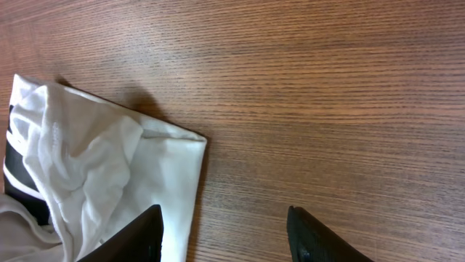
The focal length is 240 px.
In camera coordinates, the white garment at x=112, y=161 has a depth of 20 cm.
I need to move sideways to line up with the white garment at x=112, y=161, and the move is 10 cm left.
